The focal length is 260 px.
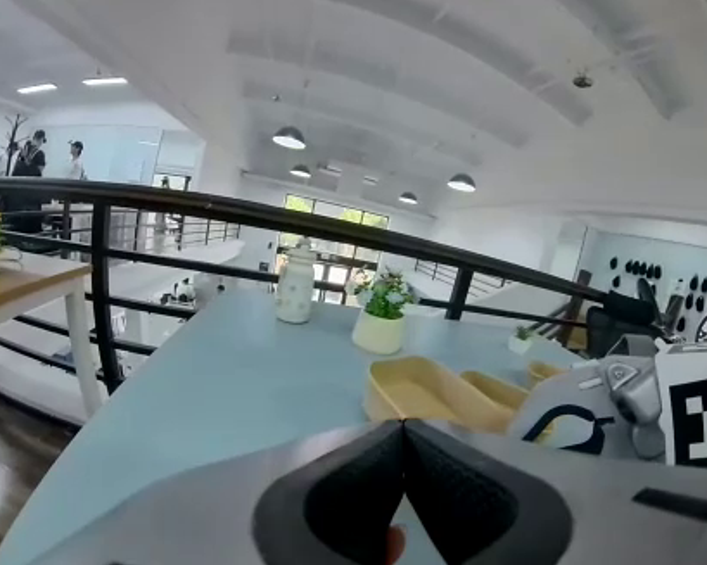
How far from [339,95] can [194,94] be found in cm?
233.4

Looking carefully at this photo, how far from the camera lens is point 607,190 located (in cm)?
251.4

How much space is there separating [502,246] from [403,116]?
3.236m

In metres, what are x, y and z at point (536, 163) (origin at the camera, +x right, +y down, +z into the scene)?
(3.296, -2.273, 3.837)

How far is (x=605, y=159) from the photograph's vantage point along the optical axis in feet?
8.301

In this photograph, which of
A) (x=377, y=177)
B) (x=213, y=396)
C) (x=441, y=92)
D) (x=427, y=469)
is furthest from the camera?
(x=377, y=177)

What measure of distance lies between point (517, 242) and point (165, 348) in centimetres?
552.0

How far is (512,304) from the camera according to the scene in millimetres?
2773

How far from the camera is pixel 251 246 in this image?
21.392 feet

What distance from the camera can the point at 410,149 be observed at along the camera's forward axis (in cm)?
517.3

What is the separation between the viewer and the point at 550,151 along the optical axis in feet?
11.633

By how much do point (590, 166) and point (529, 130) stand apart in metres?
1.260

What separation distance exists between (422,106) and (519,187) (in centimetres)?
237.8

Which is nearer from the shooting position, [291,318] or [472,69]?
[291,318]

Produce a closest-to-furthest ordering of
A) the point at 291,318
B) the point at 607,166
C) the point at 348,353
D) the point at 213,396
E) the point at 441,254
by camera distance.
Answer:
1. the point at 213,396
2. the point at 348,353
3. the point at 291,318
4. the point at 441,254
5. the point at 607,166

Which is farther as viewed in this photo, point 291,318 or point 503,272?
point 503,272

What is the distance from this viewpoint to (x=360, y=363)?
0.480m

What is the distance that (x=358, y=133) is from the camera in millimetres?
5018

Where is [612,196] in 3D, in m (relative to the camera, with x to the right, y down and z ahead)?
(3.499, -1.257, 2.430)

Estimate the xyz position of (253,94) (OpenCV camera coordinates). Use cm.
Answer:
(-196.4, -346.0, 421.9)

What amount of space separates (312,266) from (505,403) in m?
0.488

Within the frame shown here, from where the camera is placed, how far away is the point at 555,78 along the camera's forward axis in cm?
233.9

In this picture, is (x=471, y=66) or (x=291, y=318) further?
(x=471, y=66)
